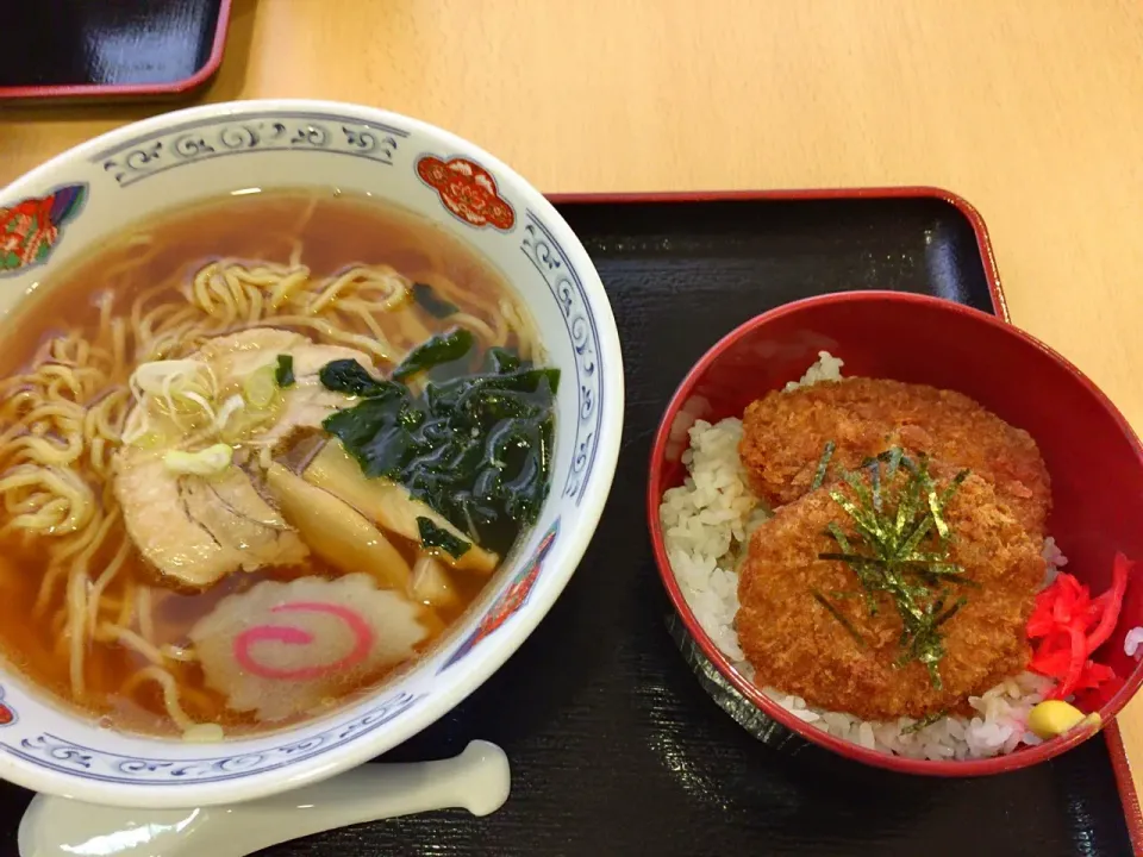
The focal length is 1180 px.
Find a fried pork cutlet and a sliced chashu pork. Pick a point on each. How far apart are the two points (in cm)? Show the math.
Fried pork cutlet: pixel (886, 427), depth ≈ 34.7 cm
Sliced chashu pork: pixel (231, 496), depth ≈ 32.8 cm
Gap in the image plane ≈ 18.8 cm
Depth gap = 34.7 - 32.8 = 1.9 cm
Distance = √(gap in the image plane² + depth gap²) = √(18.8² + 1.9²) = 18.9 cm
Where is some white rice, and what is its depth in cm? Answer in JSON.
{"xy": [713, 601], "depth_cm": 33.5}
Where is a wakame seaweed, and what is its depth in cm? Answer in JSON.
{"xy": [456, 438], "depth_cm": 33.1}
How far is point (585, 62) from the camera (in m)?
0.457
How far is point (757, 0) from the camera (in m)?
0.472
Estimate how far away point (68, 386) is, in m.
0.345
